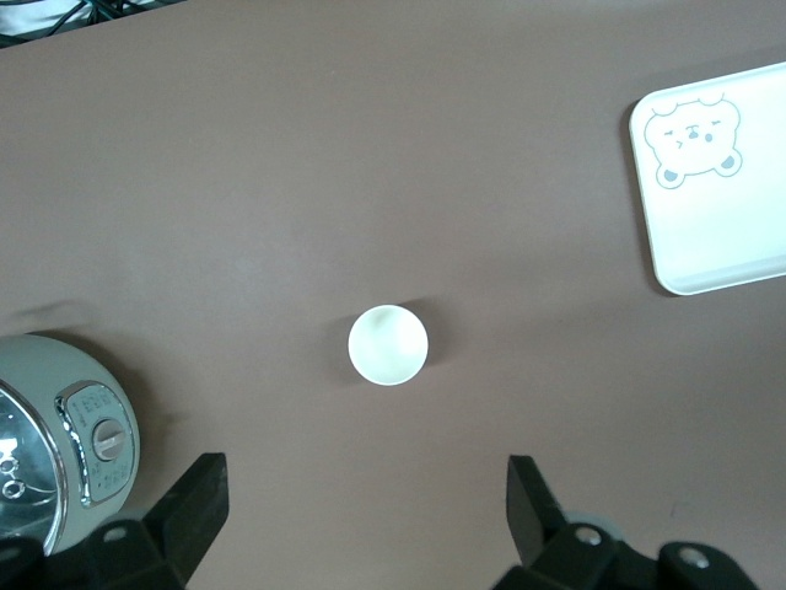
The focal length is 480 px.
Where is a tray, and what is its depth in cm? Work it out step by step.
Position in the image: (708, 138)
Endpoints: (705, 82), (740, 283)
Size in pixels = √((740 - 705)² + (283 - 82)²) = 204 px
True size ≈ 22.1 cm
Depth = focal length × true size / size in pixels = 480 × 22.1 / 204 = 52.0 cm
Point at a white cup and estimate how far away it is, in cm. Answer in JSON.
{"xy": [388, 338], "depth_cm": 51.9}
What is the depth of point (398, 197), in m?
0.529
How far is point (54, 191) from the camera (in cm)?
53.8
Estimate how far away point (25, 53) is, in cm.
52.8
